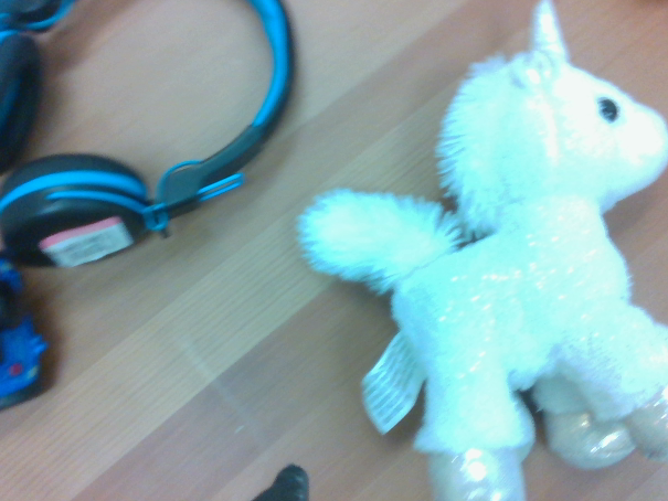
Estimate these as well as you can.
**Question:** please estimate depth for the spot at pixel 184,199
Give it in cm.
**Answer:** 30.9 cm, roughly.

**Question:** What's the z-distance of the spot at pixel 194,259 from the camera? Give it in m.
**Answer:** Looks like 0.334 m.

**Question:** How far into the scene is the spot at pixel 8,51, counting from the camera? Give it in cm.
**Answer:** Somewhere near 30.8 cm.

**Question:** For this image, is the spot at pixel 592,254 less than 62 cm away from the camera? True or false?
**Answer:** True.

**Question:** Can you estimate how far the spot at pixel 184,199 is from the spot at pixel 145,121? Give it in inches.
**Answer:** It's about 2.5 in.

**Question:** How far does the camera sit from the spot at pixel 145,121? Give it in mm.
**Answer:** Looks like 345 mm.

